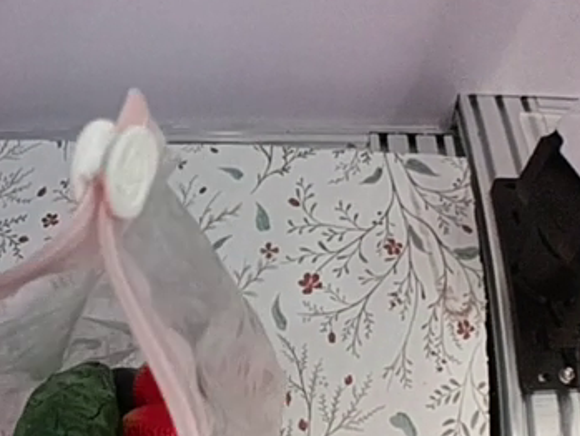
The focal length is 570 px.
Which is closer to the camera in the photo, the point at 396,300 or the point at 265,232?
the point at 396,300

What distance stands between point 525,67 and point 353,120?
0.641ft

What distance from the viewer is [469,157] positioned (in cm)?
53.6

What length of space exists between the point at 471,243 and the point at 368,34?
0.21 meters

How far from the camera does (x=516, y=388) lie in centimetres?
39.4

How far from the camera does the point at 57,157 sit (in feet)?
1.79

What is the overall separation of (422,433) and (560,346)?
12.4 centimetres

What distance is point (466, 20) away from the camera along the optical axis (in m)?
0.50

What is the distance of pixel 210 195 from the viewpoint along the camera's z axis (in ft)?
1.67

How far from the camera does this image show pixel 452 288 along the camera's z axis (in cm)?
44.6

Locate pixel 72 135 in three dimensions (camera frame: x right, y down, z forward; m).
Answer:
(-0.245, -0.093, 0.601)

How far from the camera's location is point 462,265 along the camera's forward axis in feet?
1.50

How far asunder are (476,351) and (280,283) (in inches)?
6.50

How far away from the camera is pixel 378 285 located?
0.45 m

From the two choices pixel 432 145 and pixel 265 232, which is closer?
pixel 265 232

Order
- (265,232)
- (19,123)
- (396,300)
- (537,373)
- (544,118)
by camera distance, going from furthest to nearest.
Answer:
(19,123)
(544,118)
(265,232)
(396,300)
(537,373)

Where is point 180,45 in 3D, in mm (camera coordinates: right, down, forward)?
(-105, -169, 531)
